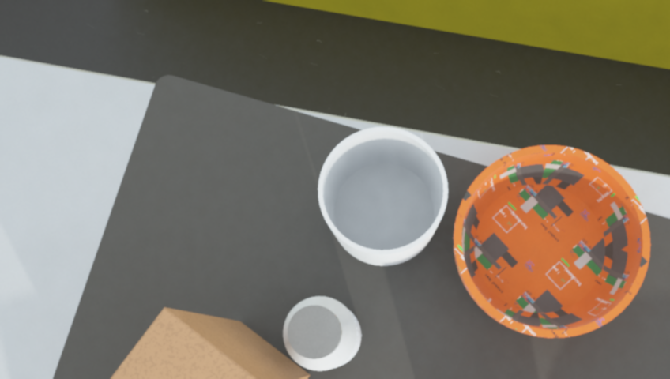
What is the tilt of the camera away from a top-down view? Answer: roughly 10°
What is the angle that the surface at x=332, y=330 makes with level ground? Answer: roughly 0°
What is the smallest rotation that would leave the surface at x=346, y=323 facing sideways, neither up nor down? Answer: roughly 18°
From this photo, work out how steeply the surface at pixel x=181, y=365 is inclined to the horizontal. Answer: roughly 0°
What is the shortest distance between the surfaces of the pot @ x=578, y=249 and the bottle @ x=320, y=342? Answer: roughly 2.9 inches
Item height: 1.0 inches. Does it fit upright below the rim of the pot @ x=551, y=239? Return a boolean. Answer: true
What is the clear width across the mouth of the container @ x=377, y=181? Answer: roughly 2.9 inches
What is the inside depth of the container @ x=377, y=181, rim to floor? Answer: roughly 3.7 inches
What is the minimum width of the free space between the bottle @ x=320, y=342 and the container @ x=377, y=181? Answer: roughly 1.3 inches
